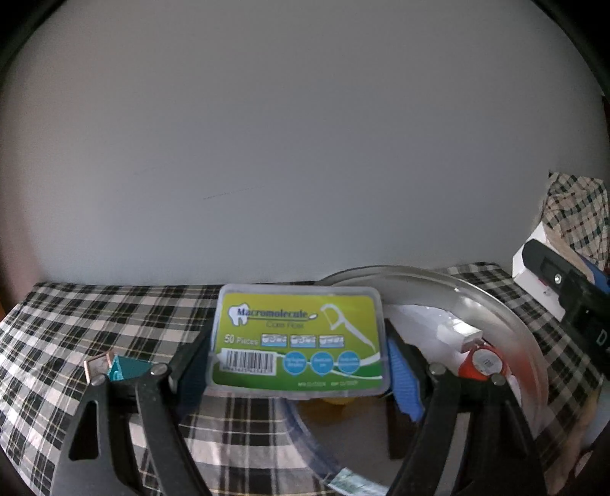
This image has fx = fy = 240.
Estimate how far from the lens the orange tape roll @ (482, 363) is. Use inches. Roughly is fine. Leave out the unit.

6

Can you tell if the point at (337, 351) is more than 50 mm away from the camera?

Yes

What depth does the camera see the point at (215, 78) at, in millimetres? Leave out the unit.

225

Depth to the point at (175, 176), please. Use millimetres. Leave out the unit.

279

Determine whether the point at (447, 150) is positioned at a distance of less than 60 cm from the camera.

Yes

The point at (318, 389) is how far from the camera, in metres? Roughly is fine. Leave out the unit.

0.08

